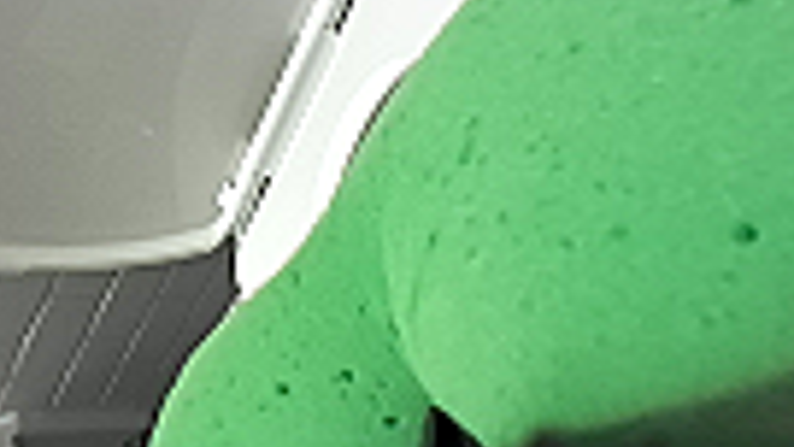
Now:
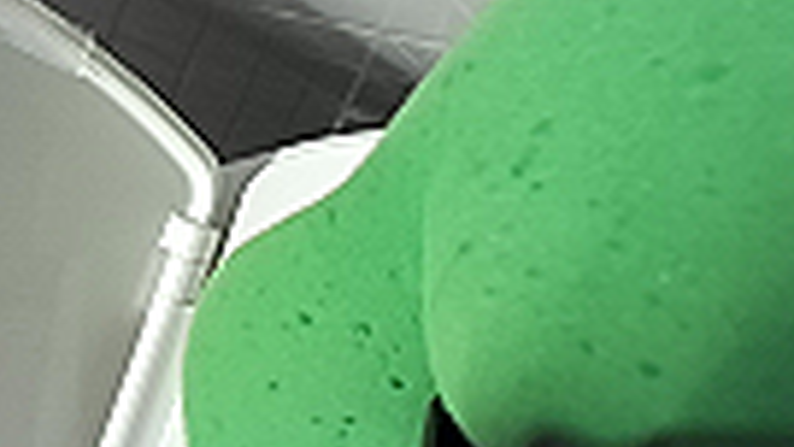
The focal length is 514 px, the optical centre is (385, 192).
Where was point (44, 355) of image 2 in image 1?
[232, 52]
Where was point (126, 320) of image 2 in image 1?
[283, 36]
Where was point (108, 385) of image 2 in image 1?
[270, 83]
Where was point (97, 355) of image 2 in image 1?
[264, 60]
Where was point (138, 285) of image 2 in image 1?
[295, 9]
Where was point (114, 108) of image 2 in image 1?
out of view
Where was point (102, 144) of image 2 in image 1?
out of view
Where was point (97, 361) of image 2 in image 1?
[264, 64]
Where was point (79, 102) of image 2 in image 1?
out of view
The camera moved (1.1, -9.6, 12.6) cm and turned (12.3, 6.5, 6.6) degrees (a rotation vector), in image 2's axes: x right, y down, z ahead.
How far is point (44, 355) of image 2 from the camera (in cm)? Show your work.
In image 1: (232, 52)
Lens distortion: small
Without the rotation = (232, 52) rotated by (-12.3, -6.5, -6.6) degrees = (163, 184)
Disparity in y = 184 - 355 = -171 px
Pixels from centre = 184 - 192 = -8 px
Depth = (focal length · move down - pixels from centre · move ahead) / disparity = (514 · (-9.6) - (-8) · 12.6) / (-171) = (-4934.4 - (-100.8)) / (-171) = -4833.6 / (-171) = 28.3 cm
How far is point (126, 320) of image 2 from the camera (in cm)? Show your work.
In image 1: (283, 36)
Lens distortion: small
Without the rotation = (283, 36) rotated by (-12.3, -6.5, -6.6) degrees = (215, 164)
Disparity in y = 164 - 320 = -156 px
Pixels from centre = 164 - 192 = -28 px
Depth = (focal length · move down - pixels from centre · move ahead) / disparity = (514 · (-9.6) - (-28) · 12.6) / (-156) = (-4934.4 - (-352.8)) / (-156) = -4581.6 / (-156) = 29.4 cm
